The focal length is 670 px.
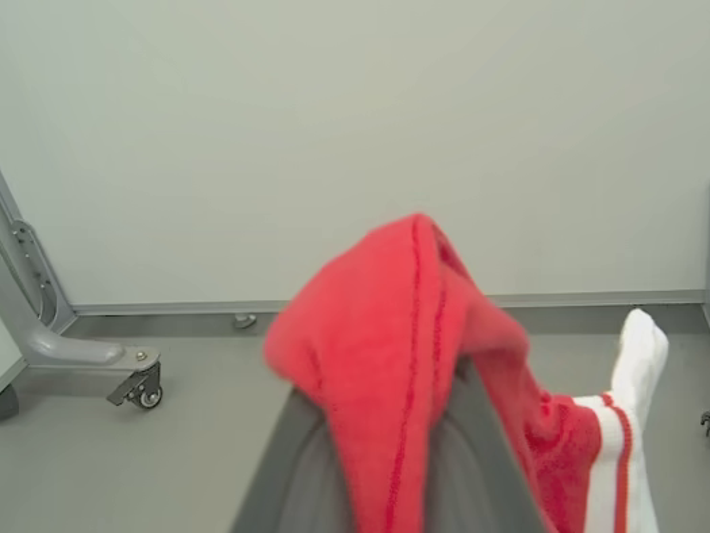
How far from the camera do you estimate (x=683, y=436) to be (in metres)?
0.705

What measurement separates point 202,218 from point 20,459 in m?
0.405

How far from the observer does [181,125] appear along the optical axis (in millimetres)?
837

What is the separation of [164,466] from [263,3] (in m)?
0.570

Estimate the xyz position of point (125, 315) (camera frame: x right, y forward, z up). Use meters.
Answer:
(-0.370, 1.080, -0.079)

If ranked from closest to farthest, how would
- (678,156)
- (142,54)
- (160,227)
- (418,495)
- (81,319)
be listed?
(418,495) → (678,156) → (142,54) → (160,227) → (81,319)

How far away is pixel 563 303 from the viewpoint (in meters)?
0.839

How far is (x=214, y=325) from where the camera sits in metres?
1.084

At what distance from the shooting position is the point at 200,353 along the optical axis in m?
1.025

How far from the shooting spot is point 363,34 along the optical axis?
28.29 inches

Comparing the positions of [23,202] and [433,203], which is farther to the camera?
[23,202]

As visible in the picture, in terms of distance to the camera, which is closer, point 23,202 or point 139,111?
point 139,111

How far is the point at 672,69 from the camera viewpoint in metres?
0.659

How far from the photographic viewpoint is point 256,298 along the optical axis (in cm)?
96.4

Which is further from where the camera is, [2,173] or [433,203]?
[2,173]

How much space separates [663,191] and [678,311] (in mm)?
197

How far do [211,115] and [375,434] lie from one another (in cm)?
79.6

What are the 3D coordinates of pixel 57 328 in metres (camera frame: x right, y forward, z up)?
(-0.465, 1.047, -0.096)

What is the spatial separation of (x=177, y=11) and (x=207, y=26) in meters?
0.039

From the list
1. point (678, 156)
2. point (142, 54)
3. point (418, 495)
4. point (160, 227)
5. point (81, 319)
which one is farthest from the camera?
point (81, 319)

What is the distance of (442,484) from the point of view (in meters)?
0.070

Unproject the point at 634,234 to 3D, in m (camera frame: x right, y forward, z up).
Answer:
(0.327, 0.766, 0.037)

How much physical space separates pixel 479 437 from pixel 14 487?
947 mm
